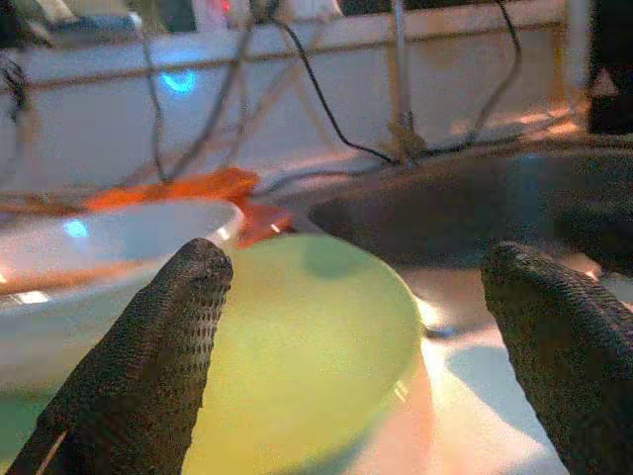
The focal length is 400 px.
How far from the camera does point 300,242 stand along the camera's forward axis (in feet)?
1.02

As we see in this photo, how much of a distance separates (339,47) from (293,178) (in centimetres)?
19.9

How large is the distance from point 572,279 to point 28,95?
0.58m

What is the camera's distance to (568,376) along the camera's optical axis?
0.07 m

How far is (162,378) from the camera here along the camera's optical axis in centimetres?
6.5

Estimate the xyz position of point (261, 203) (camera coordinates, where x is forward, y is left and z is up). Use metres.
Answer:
(0.540, 0.080, 0.047)

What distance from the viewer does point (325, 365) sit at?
0.589ft

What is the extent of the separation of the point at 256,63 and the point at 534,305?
0.54 metres

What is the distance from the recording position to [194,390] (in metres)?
0.08

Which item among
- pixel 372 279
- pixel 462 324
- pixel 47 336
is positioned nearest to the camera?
pixel 47 336

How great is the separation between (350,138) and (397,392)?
0.51 metres

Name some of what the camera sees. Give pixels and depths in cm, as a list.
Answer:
- green plate [308, 337]: 20.3 cm

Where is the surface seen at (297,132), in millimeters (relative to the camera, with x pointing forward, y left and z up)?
(590, 35, 157)

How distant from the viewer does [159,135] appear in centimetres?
52.2

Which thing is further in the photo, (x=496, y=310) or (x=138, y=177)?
(x=138, y=177)

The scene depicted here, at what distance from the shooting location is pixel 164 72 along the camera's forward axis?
0.51m

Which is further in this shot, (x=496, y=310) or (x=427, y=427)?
(x=427, y=427)

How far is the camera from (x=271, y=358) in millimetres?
193
